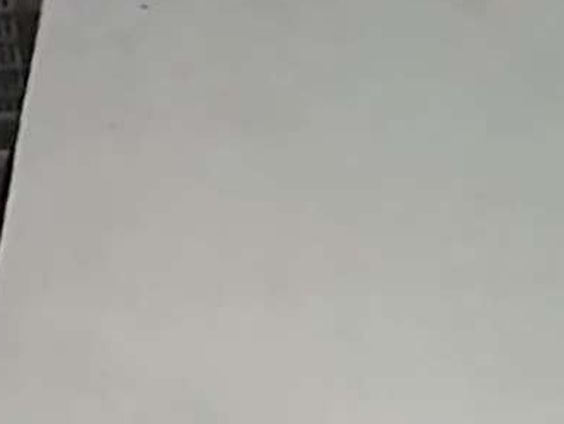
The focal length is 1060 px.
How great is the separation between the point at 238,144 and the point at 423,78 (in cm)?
8.2

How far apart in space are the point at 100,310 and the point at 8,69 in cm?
120.3

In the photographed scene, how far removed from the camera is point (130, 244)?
1.238ft

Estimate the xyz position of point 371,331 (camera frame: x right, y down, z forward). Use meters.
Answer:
(0.030, 0.039, 0.351)

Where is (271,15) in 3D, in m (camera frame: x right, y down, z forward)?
(-0.005, -0.090, 0.480)

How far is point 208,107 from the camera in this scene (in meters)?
0.440

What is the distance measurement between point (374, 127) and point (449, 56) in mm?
51

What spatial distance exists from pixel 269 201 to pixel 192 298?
5.8 centimetres

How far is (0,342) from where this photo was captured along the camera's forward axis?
33.2 cm

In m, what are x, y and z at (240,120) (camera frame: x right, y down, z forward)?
(-0.017, -0.037, 0.433)

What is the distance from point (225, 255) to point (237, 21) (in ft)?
0.475

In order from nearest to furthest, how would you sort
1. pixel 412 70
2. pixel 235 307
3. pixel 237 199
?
pixel 235 307 < pixel 237 199 < pixel 412 70

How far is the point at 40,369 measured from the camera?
12.97 inches

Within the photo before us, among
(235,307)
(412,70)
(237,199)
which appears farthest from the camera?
(412,70)

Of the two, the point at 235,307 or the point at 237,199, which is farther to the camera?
the point at 237,199

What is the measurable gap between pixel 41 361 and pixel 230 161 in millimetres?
121

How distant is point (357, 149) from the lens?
16.47 inches

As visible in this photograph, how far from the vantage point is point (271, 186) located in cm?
40.9

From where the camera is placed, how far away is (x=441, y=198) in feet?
1.273

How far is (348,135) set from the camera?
42.6cm

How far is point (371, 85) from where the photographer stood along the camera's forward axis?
442 millimetres

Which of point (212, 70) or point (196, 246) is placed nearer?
point (196, 246)

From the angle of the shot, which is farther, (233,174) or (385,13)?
(385,13)
